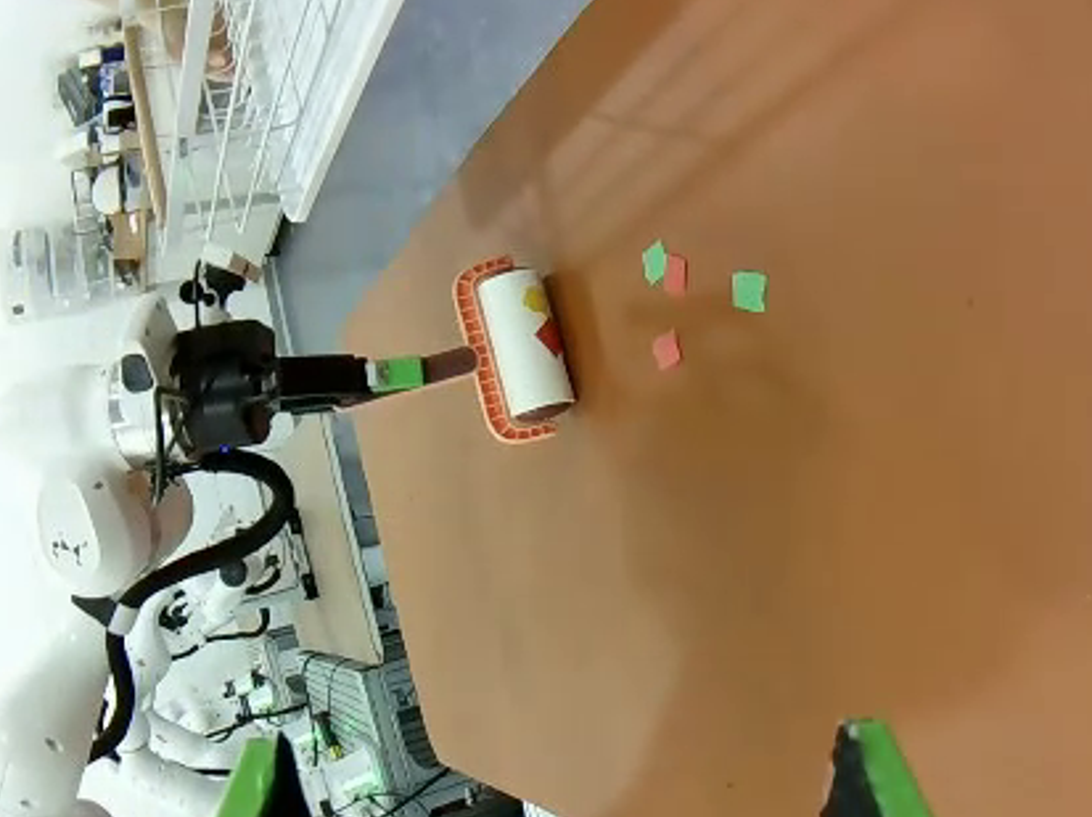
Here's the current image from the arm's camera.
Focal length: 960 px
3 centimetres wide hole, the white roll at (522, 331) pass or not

no

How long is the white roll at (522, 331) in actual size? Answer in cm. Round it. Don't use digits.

eleven centimetres

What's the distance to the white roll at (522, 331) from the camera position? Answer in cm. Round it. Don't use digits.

sixty-six centimetres

